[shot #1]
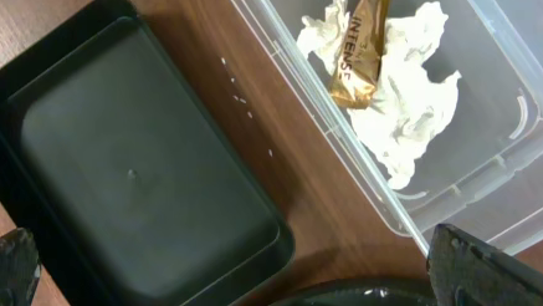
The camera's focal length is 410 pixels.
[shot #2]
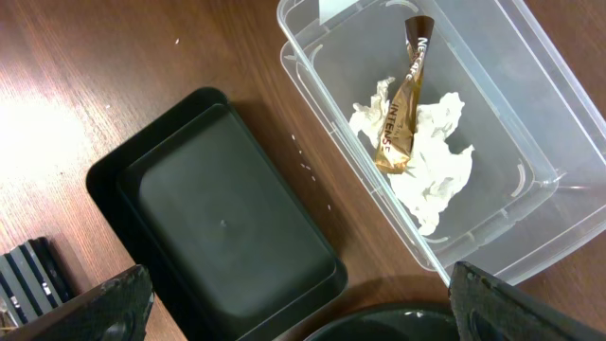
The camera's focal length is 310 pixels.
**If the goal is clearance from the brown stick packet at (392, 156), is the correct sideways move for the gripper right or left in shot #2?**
left

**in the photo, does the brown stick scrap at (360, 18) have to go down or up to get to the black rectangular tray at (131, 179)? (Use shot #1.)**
down

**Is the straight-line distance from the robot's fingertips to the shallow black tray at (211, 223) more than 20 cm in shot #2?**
yep

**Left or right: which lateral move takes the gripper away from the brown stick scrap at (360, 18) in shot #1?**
left

